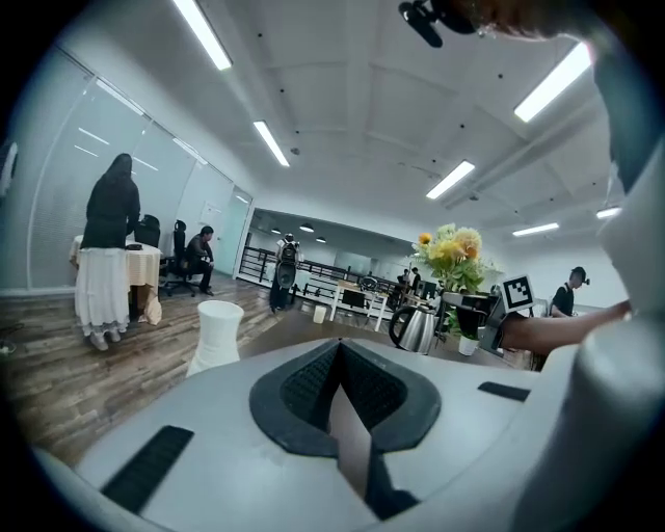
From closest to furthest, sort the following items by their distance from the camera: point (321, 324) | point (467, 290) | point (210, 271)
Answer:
point (467, 290) < point (321, 324) < point (210, 271)

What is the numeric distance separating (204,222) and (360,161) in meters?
3.57

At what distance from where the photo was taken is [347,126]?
7.841ft

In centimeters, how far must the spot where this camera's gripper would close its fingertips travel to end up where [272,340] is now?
47.0

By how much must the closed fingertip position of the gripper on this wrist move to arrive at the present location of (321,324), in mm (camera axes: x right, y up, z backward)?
(-89, -230, -611)

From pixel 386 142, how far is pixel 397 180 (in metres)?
1.08

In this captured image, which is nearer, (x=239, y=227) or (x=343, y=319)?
(x=343, y=319)

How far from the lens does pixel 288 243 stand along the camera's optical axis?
2576 mm

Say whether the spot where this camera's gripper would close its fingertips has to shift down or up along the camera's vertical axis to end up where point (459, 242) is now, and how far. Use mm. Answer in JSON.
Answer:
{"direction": "up", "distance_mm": 108}

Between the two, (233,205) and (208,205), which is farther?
(233,205)

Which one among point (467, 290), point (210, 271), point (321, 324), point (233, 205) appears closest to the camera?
point (467, 290)

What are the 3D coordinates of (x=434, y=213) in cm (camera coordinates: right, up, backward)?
(256.2, 138.7, -371.1)

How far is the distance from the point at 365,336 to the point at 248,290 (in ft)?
11.23

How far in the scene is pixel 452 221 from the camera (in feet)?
12.09

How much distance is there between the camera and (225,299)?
2362mm

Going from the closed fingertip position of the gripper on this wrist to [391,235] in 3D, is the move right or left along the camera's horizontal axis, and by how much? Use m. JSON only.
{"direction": "right", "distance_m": 1.296}

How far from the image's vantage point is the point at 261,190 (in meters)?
3.92

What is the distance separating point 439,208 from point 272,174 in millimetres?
4690

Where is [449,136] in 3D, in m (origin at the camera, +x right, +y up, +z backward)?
(1.854, 2.163, -1.862)

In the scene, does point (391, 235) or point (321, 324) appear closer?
point (321, 324)

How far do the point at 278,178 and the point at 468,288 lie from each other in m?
4.77

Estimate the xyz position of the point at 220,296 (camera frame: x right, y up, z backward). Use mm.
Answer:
(-2099, -558, -2402)

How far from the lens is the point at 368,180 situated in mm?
3765

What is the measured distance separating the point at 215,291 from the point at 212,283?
539mm

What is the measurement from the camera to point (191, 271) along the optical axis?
2.01 metres

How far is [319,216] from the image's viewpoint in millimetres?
3856

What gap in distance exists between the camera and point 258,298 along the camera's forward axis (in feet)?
9.85
